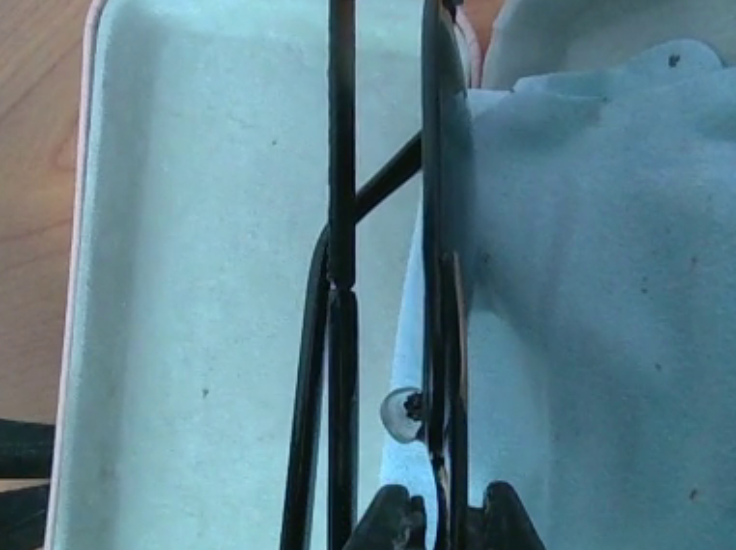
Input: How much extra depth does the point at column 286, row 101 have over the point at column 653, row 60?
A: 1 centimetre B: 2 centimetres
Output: B
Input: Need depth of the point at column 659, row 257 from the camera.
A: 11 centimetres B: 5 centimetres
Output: A
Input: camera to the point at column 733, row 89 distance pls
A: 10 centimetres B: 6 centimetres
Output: A
